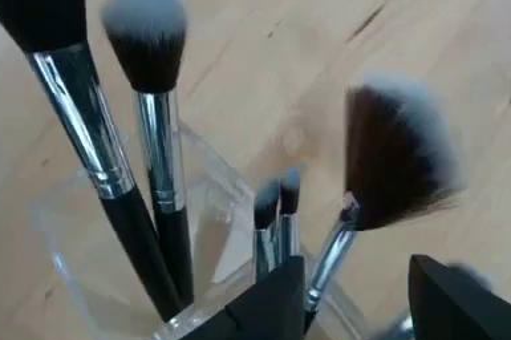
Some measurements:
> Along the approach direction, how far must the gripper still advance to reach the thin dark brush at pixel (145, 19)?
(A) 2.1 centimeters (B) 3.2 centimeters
A
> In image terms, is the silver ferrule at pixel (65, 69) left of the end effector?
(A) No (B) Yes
B
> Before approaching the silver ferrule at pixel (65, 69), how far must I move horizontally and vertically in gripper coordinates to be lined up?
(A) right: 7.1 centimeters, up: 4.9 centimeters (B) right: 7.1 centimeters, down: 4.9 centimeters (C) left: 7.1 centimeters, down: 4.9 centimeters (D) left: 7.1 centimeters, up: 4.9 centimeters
D
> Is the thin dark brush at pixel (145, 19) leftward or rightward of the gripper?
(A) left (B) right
A
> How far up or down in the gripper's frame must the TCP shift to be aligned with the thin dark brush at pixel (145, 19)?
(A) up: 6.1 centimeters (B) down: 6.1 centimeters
A
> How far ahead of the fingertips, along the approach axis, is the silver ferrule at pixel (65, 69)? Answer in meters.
0.016 meters
